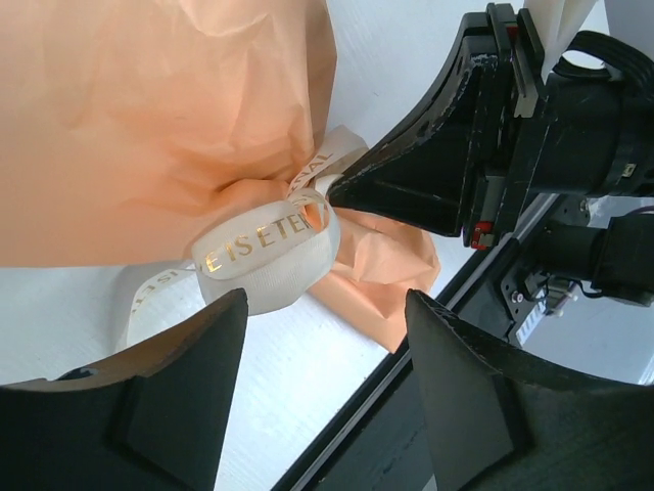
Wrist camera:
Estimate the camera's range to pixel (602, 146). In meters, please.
0.167 m.
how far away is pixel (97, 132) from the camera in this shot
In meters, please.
0.169 m.
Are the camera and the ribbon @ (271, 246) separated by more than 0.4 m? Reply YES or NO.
NO.
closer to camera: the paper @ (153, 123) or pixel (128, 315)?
The paper @ (153, 123).
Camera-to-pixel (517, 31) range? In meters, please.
0.167 m.
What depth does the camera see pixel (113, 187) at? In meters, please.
0.180 m.
